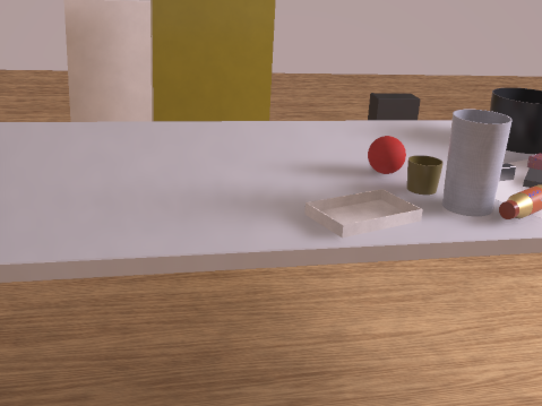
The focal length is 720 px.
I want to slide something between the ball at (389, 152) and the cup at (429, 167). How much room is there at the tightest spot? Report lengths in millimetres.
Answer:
34 millimeters
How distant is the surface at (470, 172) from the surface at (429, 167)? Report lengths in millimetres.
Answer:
101 millimeters
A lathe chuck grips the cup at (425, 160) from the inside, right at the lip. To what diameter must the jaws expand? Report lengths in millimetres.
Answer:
58 millimeters
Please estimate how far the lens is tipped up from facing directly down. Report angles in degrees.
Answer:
69°
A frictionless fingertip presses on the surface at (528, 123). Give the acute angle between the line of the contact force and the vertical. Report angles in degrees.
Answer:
86°
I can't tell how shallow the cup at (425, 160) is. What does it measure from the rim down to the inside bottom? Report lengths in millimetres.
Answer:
48 millimeters
